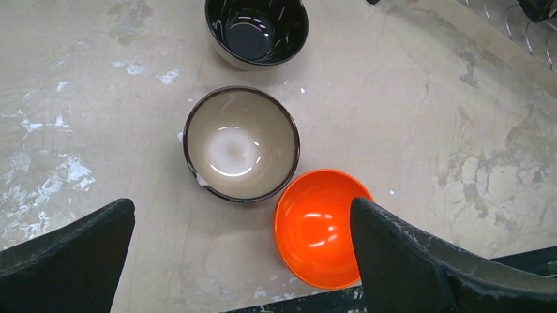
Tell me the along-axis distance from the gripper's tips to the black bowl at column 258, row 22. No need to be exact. Roughly 31 cm.
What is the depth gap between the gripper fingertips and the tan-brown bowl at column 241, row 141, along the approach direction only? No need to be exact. Roughly 18 cm.
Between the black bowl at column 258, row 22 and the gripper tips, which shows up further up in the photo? The black bowl at column 258, row 22.
